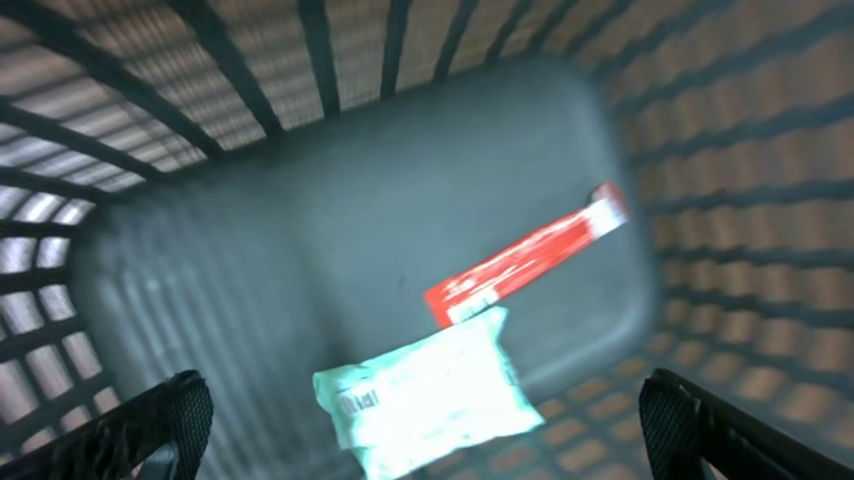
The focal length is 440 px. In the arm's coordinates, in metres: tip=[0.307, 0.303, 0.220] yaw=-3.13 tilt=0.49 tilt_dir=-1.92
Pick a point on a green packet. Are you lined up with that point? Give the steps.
Green packet: at (424, 400)
Spot straight below the gripper: (370, 290)
Offset right in the image ≈ 0.037 m
Offset up in the image ≈ -0.076 m
Image right, in the arm's axes = (cos(yaw), sin(yaw)) = (cos(-3.13), sin(-3.13)) = (-1.000, -0.012)
Image up, in the arm's axes = (-sin(yaw), cos(yaw)) = (0.012, -1.000)
Move = offset right × image right + offset up × image up = 0.037 × (-1.000, -0.012) + (-0.076) × (0.012, -1.000) = (-0.038, 0.076) m
Goal = tip + move = (0.307, 0.303) + (-0.038, 0.076) = (0.269, 0.379) m
Distance to move = √((-0.038)² + 0.076²) = 0.085 m
Lined up (within 0.02 m)? 0.085 ≥ 0.02, so no
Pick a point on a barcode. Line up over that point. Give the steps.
Barcode: at (356, 402)
Spot straight below the gripper: (370, 290)
Offset right in the image ≈ -0.009 m
Offset up in the image ≈ -0.076 m
Image right, in the arm's axes = (cos(yaw), sin(yaw)) = (cos(-3.13), sin(-3.13)) = (-1.000, -0.012)
Image up, in the arm's axes = (-sin(yaw), cos(yaw)) = (0.012, -1.000)
Move = offset right × image right + offset up × image up = -0.009 × (-1.000, -0.012) + (-0.076) × (0.012, -1.000) = (0.008, 0.076) m
Goal = tip + move = (0.307, 0.303) + (0.008, 0.076) = (0.315, 0.379) m
Distance to move = √(0.008² + 0.076²) = 0.076 m
Lined up to begin with (within 0.02 m)? 0.076 ≥ 0.02, so no
